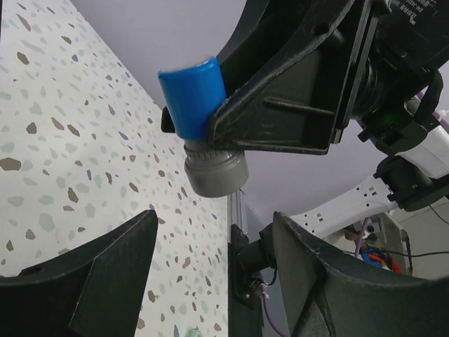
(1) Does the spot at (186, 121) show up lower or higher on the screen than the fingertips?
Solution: higher
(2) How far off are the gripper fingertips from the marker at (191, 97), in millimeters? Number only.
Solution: 65
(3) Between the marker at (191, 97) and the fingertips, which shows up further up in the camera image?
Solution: the marker at (191, 97)
